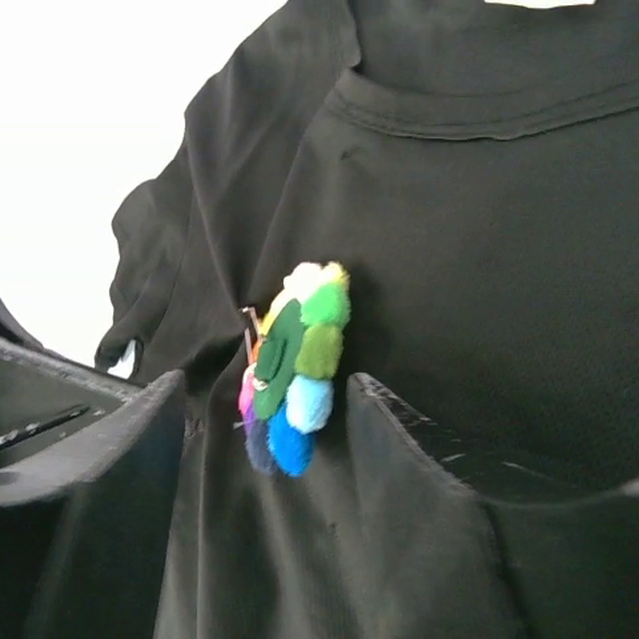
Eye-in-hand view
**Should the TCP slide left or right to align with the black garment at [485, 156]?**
right

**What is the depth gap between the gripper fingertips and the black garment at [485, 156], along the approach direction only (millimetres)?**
45

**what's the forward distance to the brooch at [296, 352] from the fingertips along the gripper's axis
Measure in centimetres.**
1.2

